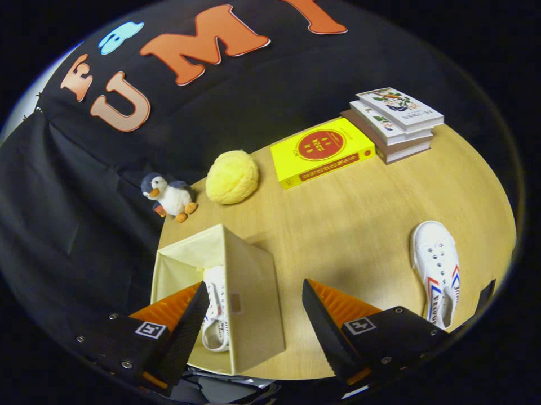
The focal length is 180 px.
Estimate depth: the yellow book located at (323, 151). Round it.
45 cm
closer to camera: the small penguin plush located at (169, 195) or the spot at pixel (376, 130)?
the spot at pixel (376, 130)
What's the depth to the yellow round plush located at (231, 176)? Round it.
47 cm
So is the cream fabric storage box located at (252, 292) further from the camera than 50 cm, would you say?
no
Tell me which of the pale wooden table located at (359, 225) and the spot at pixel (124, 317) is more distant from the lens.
the pale wooden table located at (359, 225)
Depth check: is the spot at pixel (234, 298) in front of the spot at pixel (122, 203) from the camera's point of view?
yes
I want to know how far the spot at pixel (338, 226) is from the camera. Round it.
35 cm
